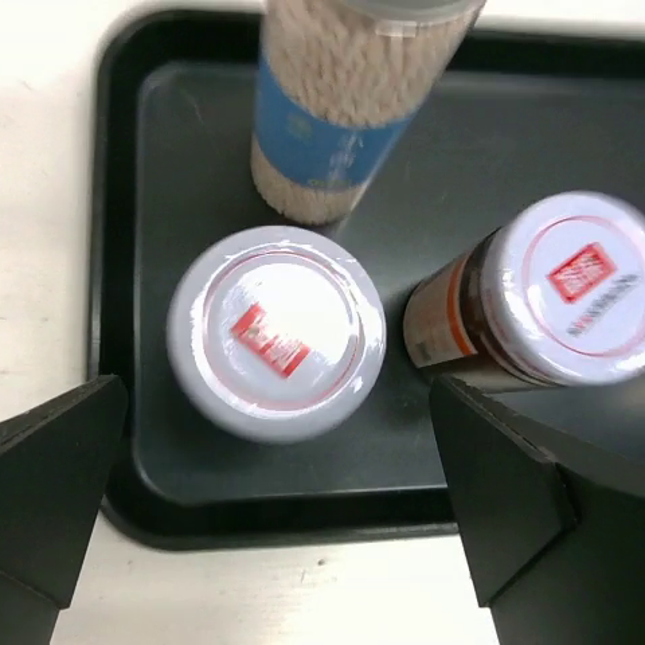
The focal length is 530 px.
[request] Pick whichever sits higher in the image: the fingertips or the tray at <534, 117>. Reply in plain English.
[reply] In the image, the tray at <534, 117> appears higher than the fingertips.
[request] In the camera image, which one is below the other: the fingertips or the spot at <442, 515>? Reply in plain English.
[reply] In the camera image, the spot at <442, 515> is below the fingertips.
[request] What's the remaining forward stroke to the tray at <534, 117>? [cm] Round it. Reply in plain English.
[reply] Along the tool axis, the tray at <534, 117> sits beyond the tool tip by 19 cm.
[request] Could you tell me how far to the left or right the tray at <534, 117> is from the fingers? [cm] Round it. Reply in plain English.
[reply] I need to move sideways to line up with the tray at <534, 117>, and the move is 14 cm to the right.
